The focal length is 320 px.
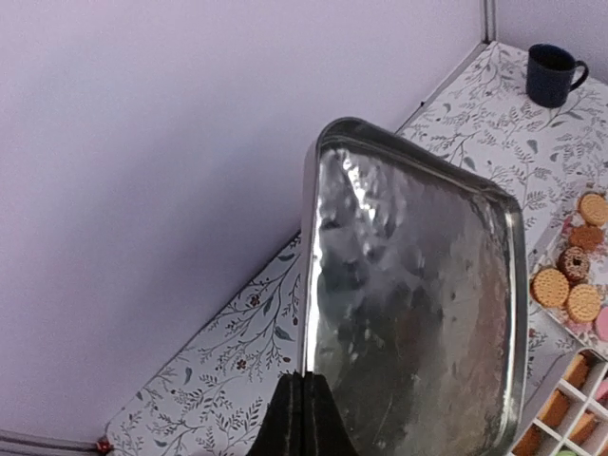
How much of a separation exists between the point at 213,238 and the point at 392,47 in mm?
378

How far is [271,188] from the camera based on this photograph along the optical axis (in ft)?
1.35

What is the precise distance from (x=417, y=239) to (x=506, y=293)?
77mm

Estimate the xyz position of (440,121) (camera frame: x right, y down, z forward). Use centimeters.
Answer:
(23.6, -17.4, 49.6)

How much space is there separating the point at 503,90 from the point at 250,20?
472 mm

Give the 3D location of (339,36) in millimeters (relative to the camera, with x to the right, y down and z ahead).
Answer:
(48, -233, 356)

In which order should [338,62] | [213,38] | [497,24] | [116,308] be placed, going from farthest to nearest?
[497,24] > [338,62] > [116,308] > [213,38]

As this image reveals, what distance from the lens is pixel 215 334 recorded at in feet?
1.44

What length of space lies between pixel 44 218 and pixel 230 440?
1.111ft

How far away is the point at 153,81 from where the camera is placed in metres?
0.25

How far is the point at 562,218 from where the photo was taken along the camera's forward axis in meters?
0.34

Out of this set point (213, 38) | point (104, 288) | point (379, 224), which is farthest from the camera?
point (104, 288)

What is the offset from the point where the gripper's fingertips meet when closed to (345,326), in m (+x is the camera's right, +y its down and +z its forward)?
(0.013, -0.020, 0.003)

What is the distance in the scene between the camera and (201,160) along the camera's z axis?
12.82 inches

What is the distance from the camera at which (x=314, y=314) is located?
91 mm

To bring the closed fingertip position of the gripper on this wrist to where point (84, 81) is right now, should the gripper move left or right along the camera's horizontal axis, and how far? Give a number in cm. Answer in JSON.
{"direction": "left", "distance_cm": 17.9}

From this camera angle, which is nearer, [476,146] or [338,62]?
[338,62]

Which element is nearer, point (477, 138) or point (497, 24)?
point (477, 138)

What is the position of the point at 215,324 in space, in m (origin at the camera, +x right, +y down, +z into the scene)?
(-0.125, 0.147, 0.446)

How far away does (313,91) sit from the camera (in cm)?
37.6

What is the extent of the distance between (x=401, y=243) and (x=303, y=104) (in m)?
0.30

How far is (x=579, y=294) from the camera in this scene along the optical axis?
276 millimetres

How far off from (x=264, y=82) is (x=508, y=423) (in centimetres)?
36.2

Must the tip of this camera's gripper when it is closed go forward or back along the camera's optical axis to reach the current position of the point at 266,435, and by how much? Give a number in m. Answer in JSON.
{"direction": "back", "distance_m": 0.033}

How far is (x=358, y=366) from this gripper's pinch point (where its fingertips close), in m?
0.02

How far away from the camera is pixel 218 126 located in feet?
1.04

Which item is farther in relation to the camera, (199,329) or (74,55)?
(199,329)
